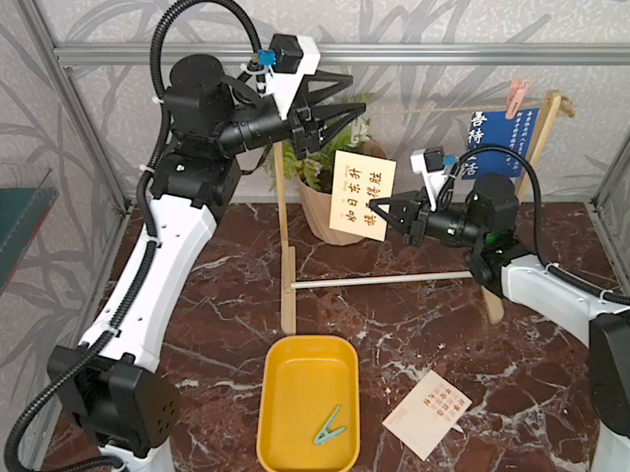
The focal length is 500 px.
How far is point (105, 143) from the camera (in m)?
1.125
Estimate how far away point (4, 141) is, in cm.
85.7
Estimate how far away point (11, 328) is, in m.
0.874
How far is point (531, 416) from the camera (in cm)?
89.4
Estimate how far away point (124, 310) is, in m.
0.482
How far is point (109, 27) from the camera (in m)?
0.938
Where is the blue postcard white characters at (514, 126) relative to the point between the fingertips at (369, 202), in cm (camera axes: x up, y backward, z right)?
11.3, 4.9, 21.9
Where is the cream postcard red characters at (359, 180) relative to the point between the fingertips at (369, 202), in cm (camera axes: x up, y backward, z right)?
3.6, 0.9, -1.7
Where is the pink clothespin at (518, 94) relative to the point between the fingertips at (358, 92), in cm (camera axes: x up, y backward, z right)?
2.1, -7.7, 22.8
